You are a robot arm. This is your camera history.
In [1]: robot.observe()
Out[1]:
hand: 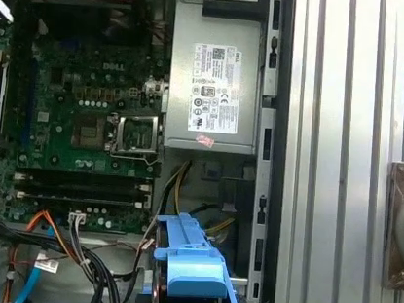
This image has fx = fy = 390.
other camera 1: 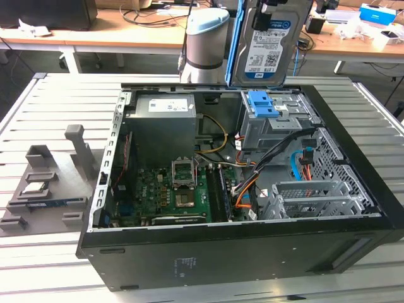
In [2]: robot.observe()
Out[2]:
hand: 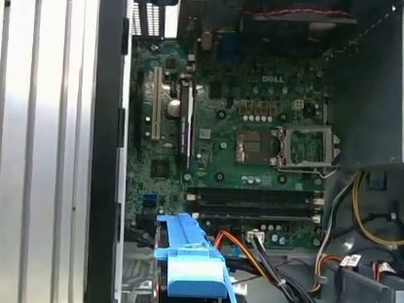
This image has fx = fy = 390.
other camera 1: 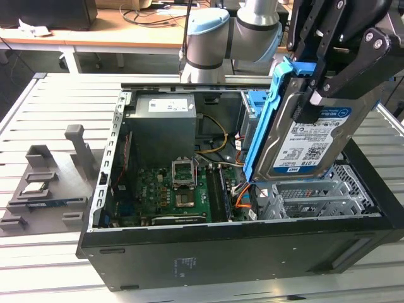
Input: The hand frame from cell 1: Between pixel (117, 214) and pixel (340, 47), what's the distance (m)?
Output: 0.358
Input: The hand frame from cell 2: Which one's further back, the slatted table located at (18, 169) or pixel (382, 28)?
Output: slatted table located at (18, 169)
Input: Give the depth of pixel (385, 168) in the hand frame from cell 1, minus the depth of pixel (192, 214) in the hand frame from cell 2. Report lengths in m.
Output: 0.085
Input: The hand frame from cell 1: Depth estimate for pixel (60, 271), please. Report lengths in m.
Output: 0.451
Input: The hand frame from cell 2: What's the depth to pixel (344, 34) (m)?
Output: 0.379
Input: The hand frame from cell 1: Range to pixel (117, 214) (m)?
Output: 0.453
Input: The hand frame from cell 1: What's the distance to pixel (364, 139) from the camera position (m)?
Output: 0.519
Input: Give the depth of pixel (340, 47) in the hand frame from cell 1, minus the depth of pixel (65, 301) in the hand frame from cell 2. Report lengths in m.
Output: 0.079
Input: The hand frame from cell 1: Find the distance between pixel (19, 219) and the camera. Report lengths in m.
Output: 0.446
